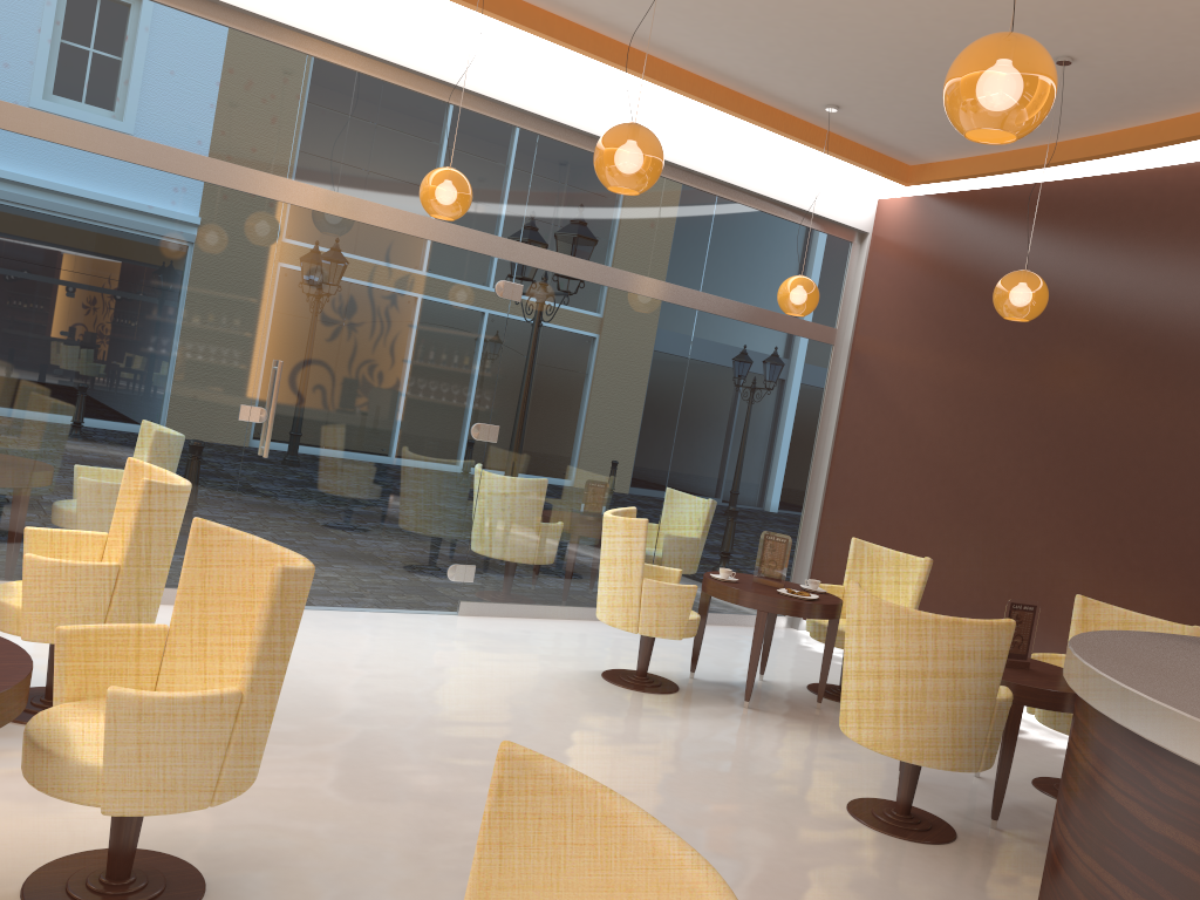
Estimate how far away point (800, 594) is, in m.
6.28
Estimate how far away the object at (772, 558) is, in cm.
654.0
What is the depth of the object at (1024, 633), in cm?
510.5
